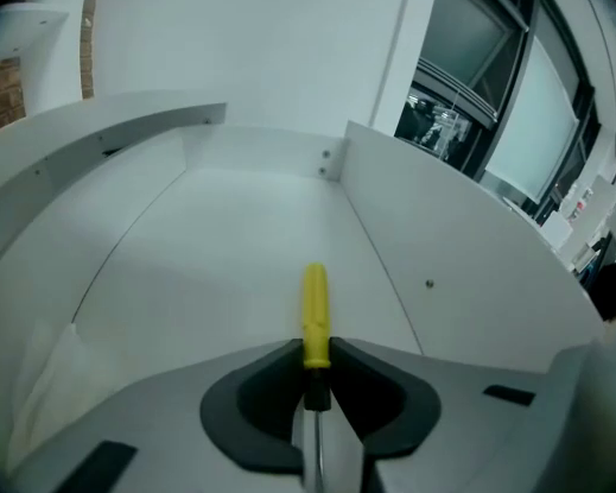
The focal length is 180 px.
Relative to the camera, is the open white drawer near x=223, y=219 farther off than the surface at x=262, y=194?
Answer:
no
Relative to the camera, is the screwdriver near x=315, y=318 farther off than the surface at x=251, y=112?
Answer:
no
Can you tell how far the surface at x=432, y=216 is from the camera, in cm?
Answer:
Somewhere near 11.9 centimeters.
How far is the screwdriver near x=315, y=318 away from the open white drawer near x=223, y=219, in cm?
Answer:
Around 15.4 centimeters.
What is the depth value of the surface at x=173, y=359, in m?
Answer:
It's 0.090 meters away.
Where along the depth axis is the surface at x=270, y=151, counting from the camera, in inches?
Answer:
Roughly 11.1 inches.
